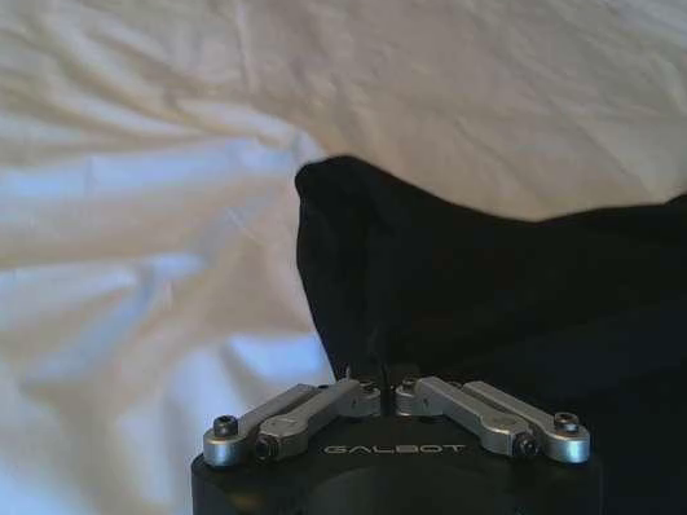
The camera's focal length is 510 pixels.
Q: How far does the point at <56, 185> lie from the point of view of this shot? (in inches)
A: 14.4 inches
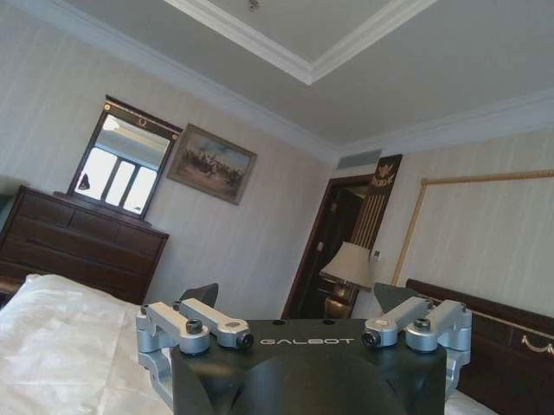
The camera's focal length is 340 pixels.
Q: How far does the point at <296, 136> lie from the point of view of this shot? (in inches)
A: 154.3 inches
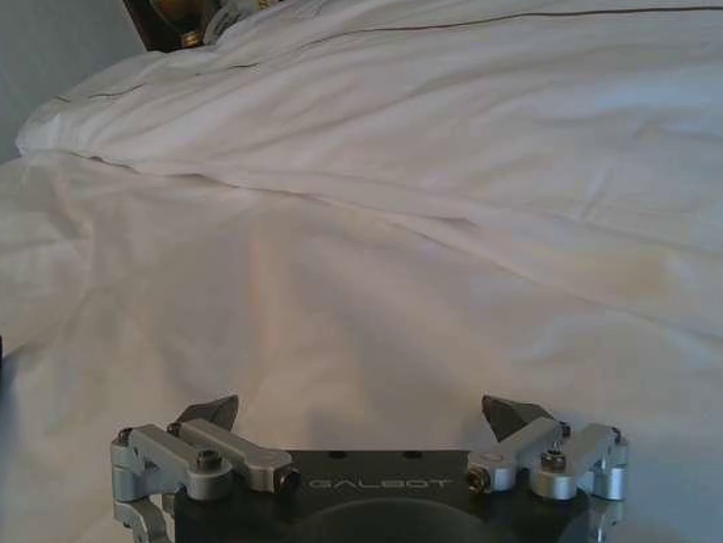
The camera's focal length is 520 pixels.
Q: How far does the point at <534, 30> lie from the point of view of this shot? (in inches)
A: 14.2 inches
